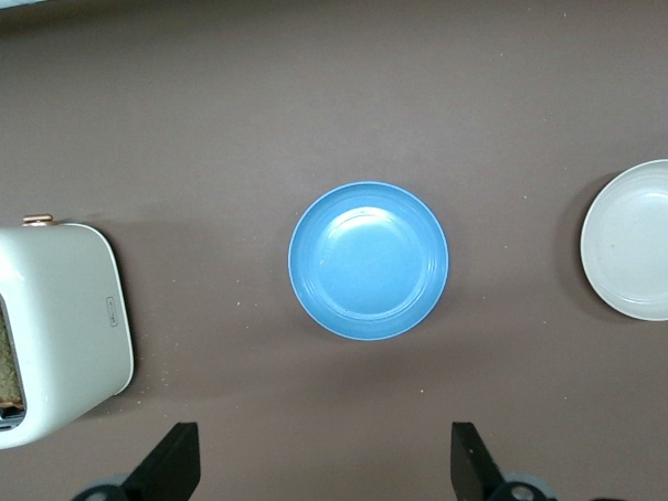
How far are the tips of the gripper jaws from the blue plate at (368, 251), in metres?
0.393 m.
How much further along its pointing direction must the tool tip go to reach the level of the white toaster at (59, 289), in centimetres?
28.3 cm.
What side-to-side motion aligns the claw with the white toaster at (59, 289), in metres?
0.300 m left.
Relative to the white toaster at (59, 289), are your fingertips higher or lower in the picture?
Lower.
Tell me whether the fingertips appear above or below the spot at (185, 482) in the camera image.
Above.
